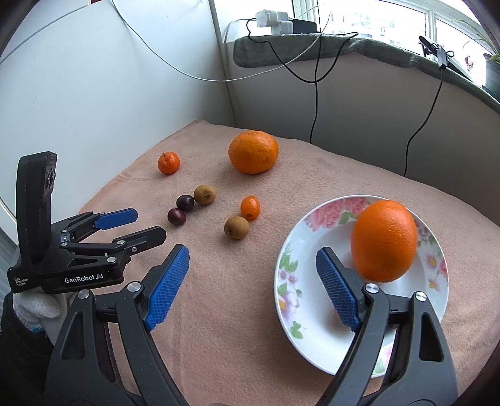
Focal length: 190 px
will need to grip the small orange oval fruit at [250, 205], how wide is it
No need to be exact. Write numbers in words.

Two centimetres

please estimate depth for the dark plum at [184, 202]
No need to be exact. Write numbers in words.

Twenty-four centimetres

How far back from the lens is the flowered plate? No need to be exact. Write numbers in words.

Twelve centimetres

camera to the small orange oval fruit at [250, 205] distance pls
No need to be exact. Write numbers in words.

Twenty-two centimetres

